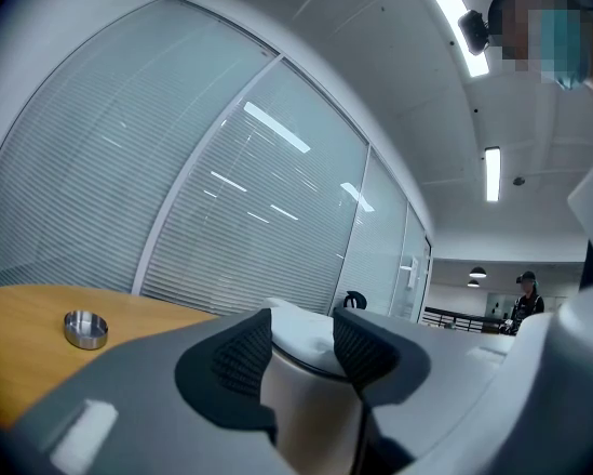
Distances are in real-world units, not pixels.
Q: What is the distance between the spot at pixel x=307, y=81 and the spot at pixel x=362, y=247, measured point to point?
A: 1.43 m
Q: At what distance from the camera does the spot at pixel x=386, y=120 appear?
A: 1.75 m
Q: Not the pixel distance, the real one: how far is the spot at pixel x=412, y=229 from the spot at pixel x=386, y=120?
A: 1.64 m
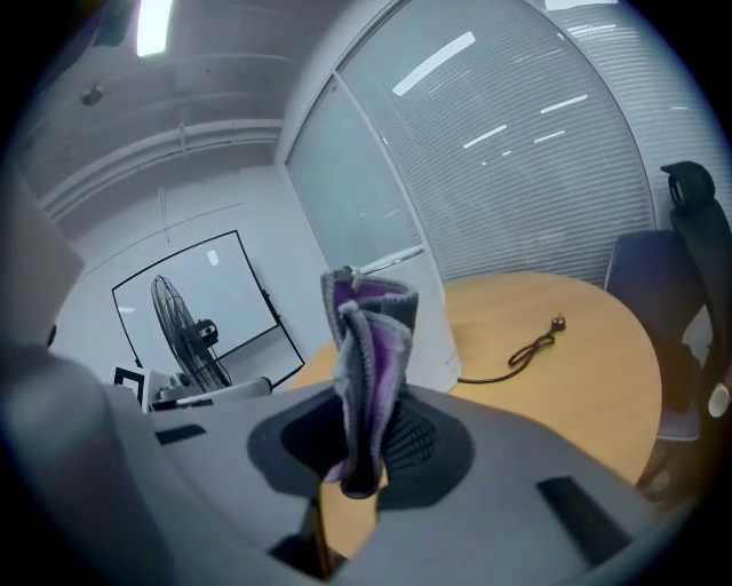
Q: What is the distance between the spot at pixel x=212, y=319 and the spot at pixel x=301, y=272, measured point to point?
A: 0.94 m
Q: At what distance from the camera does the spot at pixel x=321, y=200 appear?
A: 1.41 m
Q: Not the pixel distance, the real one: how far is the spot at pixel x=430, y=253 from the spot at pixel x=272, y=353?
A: 1.62 m
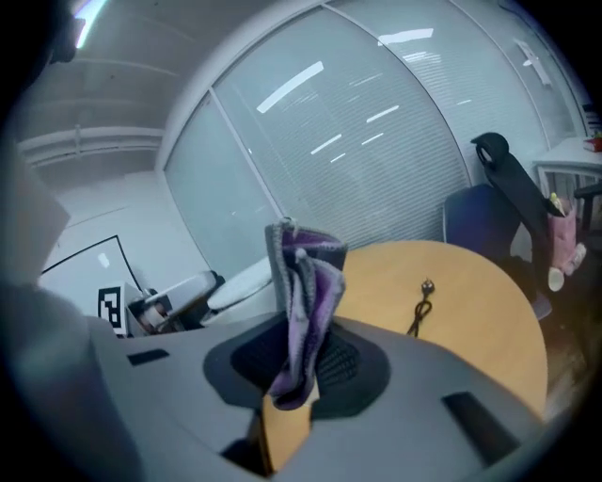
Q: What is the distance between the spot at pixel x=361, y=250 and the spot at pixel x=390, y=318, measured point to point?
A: 0.47 m
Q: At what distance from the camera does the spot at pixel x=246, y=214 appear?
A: 0.99 m
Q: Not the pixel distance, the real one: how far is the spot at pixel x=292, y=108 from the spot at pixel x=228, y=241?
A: 1.09 m
